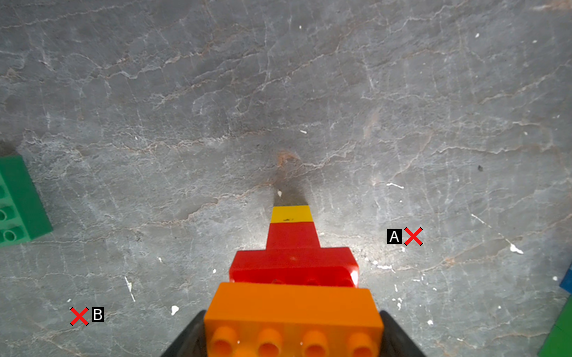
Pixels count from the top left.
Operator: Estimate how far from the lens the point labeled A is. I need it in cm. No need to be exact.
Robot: 21 cm, roughly.
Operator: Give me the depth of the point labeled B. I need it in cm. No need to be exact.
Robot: 22 cm.
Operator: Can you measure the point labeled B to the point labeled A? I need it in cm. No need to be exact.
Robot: Around 32 cm, point to point.
